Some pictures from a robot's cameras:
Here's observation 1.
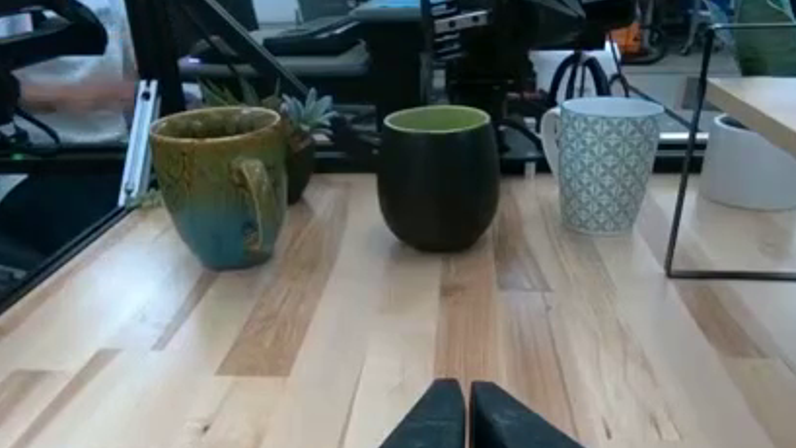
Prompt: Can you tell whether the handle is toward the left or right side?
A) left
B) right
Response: B)

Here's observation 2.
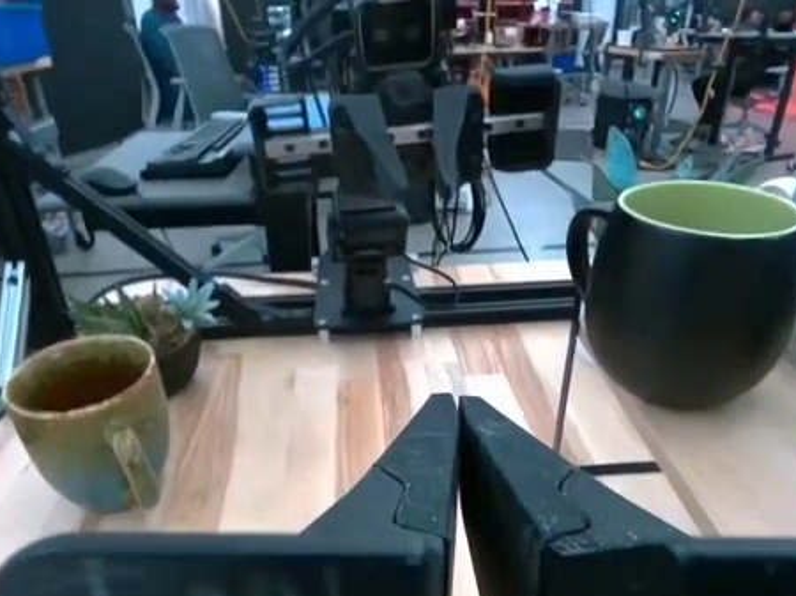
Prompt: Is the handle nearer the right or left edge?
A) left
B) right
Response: A)

